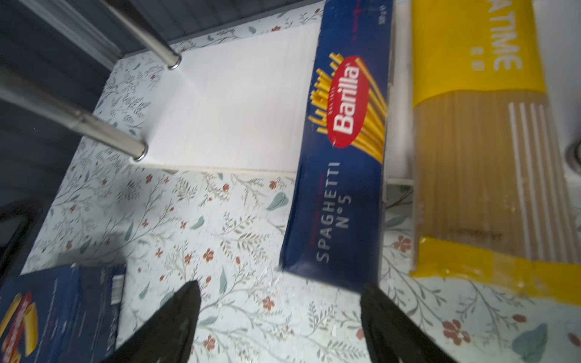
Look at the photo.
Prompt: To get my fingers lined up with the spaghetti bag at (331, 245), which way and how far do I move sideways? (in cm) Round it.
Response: My estimate is 4 centimetres to the right.

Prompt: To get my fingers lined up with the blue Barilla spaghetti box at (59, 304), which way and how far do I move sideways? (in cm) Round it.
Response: My estimate is 28 centimetres to the left.

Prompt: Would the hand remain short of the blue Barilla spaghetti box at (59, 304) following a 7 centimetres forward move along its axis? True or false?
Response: true

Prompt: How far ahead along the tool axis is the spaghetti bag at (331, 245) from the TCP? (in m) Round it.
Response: 0.04 metres in the pointing direction.

